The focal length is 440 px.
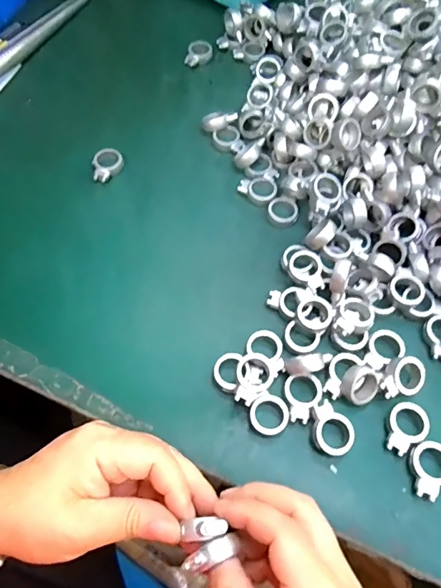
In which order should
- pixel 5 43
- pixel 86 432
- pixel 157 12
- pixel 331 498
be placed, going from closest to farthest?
1. pixel 86 432
2. pixel 331 498
3. pixel 5 43
4. pixel 157 12

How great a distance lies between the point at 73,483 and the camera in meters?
0.226

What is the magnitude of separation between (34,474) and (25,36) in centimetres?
45.5

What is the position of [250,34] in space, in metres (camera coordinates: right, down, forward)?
(0.033, -0.279, 0.468)

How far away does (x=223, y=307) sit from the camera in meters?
0.341

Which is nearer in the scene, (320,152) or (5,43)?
(320,152)

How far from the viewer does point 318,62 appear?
0.409 m

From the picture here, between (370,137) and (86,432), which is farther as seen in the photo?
(370,137)

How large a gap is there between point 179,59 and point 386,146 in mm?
241

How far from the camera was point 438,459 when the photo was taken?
11.10 inches

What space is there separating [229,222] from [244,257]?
3.8 cm

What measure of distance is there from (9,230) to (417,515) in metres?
0.375

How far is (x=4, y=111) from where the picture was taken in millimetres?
431

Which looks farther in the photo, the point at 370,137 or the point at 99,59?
the point at 99,59

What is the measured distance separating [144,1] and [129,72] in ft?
0.428

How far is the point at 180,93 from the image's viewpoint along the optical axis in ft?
1.480

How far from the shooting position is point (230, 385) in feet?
0.987

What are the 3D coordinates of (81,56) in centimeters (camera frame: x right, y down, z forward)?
(-14.8, -25.4, 46.7)

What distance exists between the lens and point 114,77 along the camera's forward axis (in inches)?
17.85

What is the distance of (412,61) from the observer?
38.6 centimetres

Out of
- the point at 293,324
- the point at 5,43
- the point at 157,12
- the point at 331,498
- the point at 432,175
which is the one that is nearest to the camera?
the point at 331,498

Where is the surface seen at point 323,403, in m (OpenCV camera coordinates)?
(0.069, 0.074, 0.293)

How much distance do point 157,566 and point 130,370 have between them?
28.7cm
